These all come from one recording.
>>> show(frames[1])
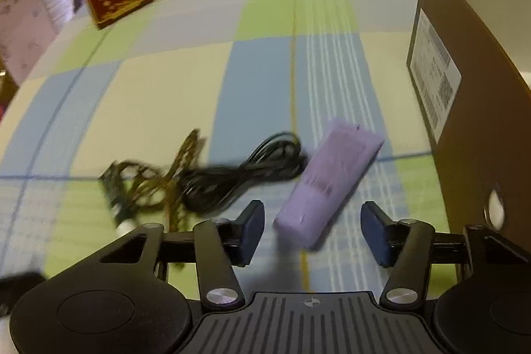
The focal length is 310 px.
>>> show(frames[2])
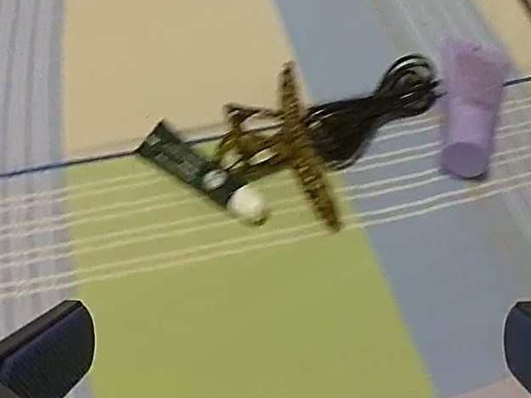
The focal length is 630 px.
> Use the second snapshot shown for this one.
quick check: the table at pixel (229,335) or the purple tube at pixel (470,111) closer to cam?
The table
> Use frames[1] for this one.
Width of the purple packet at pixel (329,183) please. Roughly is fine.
0.04 metres
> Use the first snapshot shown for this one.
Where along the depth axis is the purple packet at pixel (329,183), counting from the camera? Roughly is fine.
0.19 metres
